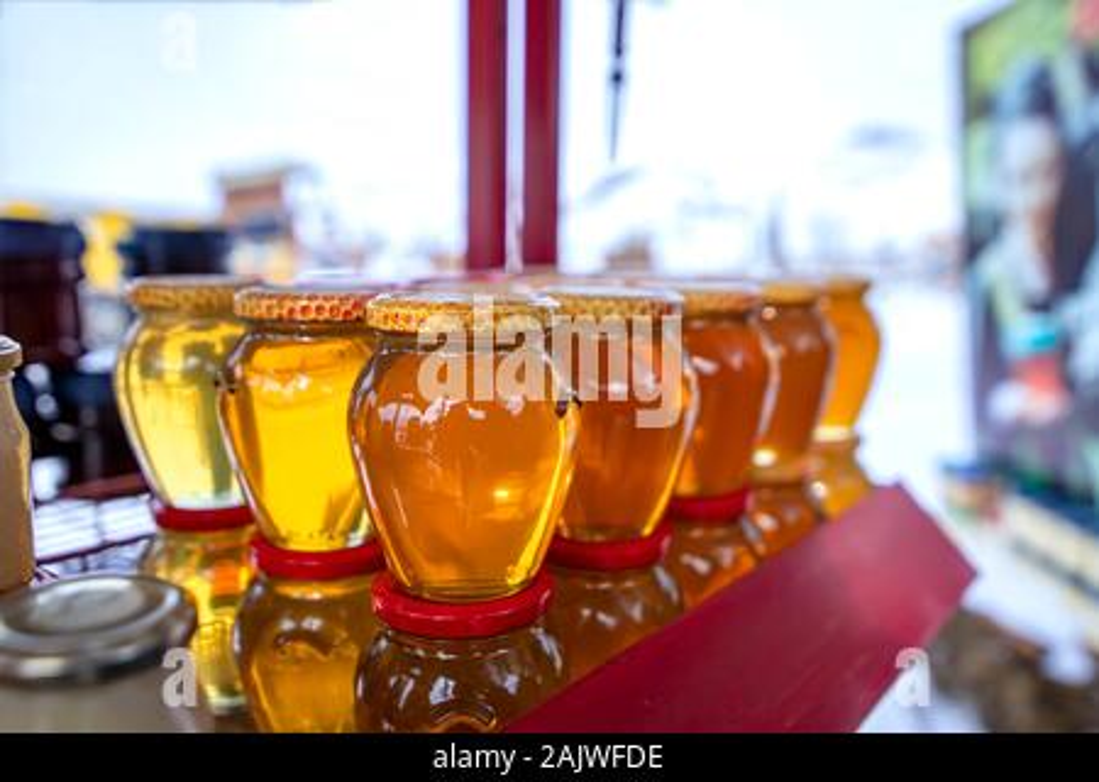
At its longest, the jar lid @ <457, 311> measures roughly 7.6 centimetres.
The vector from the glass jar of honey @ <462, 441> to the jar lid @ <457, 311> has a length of 5.1 centimetres.
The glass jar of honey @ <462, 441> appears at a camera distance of 54.9 centimetres.
